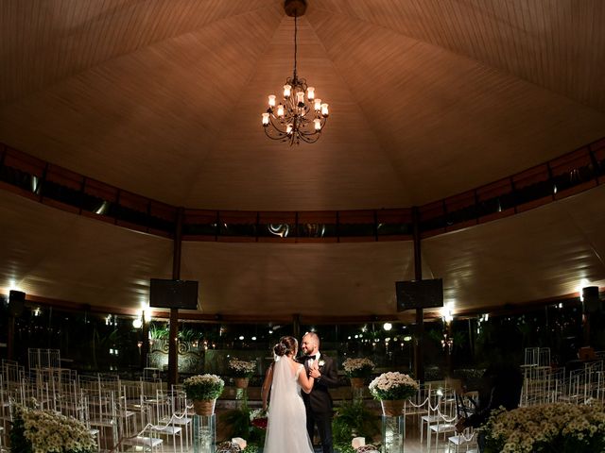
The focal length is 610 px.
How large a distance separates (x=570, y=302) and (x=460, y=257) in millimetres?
2926

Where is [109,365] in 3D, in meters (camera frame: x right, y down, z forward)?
(-5.33, 3.84, 16.80)

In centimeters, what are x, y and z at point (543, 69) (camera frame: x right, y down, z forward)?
(414, -271, 1048)

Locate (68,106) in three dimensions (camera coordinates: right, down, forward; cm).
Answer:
(-440, -227, 1147)

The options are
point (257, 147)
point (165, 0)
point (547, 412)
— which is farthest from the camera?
point (257, 147)

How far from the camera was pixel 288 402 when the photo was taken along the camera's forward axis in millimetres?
6480

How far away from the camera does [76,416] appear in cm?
838

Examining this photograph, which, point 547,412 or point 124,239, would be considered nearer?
point 547,412

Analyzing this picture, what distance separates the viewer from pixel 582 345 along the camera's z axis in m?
14.9

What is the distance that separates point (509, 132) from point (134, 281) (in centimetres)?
1017

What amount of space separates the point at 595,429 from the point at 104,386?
10.3 meters

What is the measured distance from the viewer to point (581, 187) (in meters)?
12.2

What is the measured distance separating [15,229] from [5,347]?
3307 mm

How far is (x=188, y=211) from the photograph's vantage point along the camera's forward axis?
16.0m

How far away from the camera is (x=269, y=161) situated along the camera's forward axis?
14.6 m

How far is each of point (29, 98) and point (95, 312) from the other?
299 inches

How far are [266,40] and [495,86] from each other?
4.53 m

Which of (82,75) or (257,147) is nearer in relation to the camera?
(82,75)

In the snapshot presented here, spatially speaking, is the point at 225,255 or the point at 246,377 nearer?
the point at 246,377

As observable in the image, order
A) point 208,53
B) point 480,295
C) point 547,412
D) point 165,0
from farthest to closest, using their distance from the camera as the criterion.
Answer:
point 480,295
point 208,53
point 165,0
point 547,412

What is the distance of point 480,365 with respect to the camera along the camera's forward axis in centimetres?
1719

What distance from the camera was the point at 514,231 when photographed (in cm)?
1404

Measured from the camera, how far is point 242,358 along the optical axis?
16.9 meters
